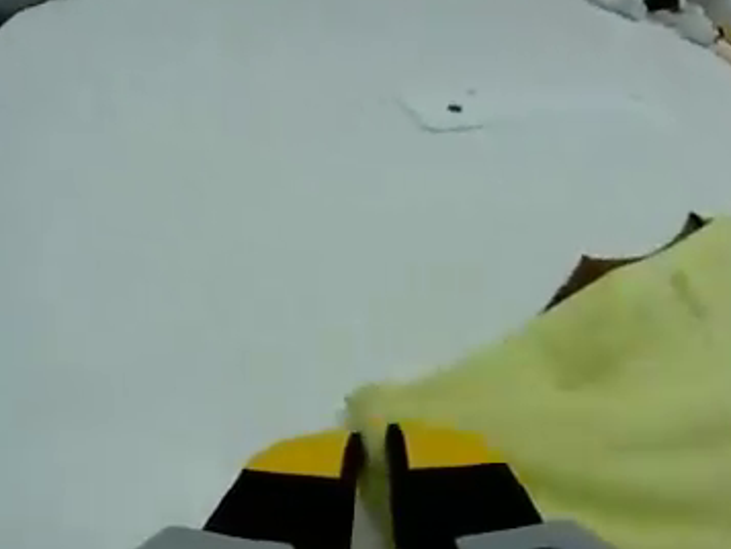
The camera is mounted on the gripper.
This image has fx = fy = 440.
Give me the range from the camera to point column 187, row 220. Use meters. 0.183 meters
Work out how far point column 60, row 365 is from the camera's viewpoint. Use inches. 5.1 inches
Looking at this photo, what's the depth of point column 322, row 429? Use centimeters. 12.9 centimeters
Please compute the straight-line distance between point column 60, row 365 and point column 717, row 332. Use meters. 0.282 meters
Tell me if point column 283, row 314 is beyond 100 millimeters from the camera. yep
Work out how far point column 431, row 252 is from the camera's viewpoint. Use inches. 7.2 inches
